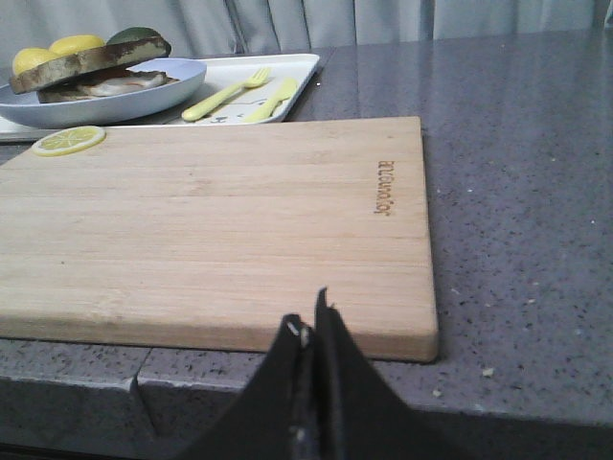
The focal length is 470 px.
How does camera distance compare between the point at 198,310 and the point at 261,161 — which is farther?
the point at 261,161

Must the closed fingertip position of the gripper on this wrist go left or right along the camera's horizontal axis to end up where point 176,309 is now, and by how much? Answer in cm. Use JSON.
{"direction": "left", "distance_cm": 5.9}

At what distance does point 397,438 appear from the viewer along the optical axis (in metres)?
0.065

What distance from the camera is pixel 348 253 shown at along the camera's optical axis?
0.231 meters

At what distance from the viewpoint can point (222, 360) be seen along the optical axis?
201 mm

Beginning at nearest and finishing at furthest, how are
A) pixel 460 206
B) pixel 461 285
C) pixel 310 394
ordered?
pixel 310 394 → pixel 461 285 → pixel 460 206

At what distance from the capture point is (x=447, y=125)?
15.88 inches

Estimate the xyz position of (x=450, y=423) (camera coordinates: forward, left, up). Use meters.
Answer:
(0.171, -0.053, -0.073)

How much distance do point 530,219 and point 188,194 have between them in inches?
8.11

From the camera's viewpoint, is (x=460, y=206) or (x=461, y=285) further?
(x=460, y=206)

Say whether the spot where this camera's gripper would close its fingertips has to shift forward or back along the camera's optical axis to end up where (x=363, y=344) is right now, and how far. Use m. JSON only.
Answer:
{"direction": "forward", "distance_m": 0.073}

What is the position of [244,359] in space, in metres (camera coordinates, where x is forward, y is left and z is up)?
(0.200, 0.025, -0.060)

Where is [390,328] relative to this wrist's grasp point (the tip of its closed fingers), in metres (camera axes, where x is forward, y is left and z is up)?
(0.070, -0.031, -0.011)

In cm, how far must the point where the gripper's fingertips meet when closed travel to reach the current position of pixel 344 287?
9.4

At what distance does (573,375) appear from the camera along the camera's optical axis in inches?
6.96

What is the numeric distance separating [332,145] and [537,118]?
0.182m

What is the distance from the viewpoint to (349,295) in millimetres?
204

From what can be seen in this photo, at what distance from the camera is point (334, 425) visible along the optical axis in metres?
0.070

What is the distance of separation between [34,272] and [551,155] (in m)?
0.333

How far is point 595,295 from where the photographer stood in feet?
0.692

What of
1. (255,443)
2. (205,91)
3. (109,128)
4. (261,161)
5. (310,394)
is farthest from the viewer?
(205,91)

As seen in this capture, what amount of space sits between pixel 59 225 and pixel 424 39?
0.589m

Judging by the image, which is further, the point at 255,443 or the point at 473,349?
the point at 473,349

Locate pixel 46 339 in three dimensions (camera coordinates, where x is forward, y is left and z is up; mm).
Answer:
(224, 121, -57)

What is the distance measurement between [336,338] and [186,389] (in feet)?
0.396

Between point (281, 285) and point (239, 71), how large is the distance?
47.9 cm

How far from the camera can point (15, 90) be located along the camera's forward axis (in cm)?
49.8
